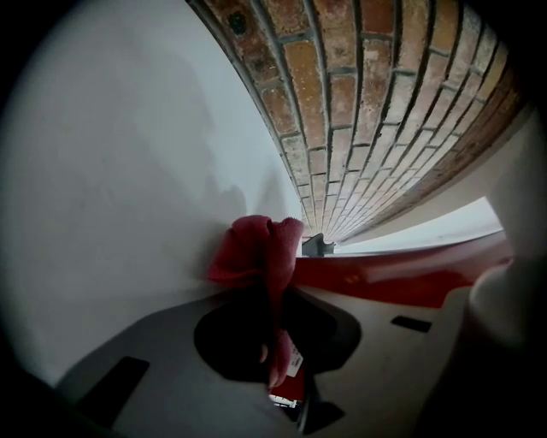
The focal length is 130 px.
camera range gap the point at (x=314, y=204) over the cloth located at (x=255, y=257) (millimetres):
577
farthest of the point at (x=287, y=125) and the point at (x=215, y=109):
point at (x=287, y=125)
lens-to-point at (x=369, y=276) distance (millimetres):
99
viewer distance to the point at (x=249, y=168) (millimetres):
171
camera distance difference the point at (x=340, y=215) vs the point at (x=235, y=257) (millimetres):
754
